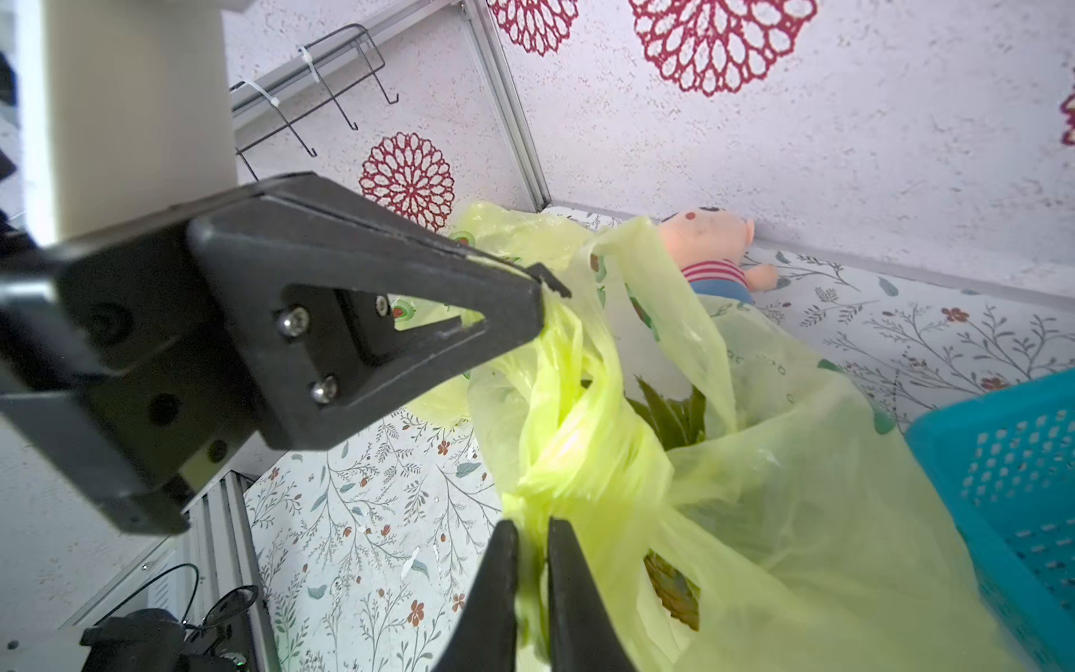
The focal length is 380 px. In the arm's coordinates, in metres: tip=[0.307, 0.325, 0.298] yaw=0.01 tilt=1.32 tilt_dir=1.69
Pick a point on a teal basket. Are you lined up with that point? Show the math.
Teal basket: pixel (972, 463)
Spot straight below the gripper: (535, 543)
Gap right in the image ≈ 0.217 m
Gap up in the image ≈ 0.092 m
Image right, in the arm's axes = (cos(yaw), sin(yaw)) = (cos(0.01), sin(0.01)) = (1.000, 0.010)
Image up, in the arm's axes = (-sin(yaw), cos(yaw)) = (-0.010, 1.000)
Move = gap right × image right + gap up × image up = 0.217 × (1.000, 0.010) + 0.092 × (-0.010, 1.000) = (0.216, 0.094) m
New position = tip + move = (0.307, 0.325) + (0.216, 0.094) = (0.523, 0.419) m
Distance to move = √(0.216² + 0.094²) = 0.236 m
Lined up (within 0.02 m)? 0.236 ≥ 0.02, so no
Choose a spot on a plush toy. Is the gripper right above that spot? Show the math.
Plush toy: pixel (707, 236)
Spot straight below the gripper: (535, 543)
Gap right in the image ≈ 0.139 m
Gap up in the image ≈ 0.350 m
Image right, in the arm's axes = (cos(yaw), sin(yaw)) = (cos(0.01), sin(0.01)) = (1.000, 0.010)
Image up, in the arm's axes = (-sin(yaw), cos(yaw)) = (-0.010, 1.000)
Move = gap right × image right + gap up × image up = 0.139 × (1.000, 0.010) + 0.350 × (-0.010, 1.000) = (0.136, 0.351) m
New position = tip + move = (0.307, 0.325) + (0.136, 0.351) = (0.443, 0.676) m
Distance to move = √(0.136² + 0.351²) = 0.376 m
Lined up (within 0.02 m)? 0.376 ≥ 0.02, so no
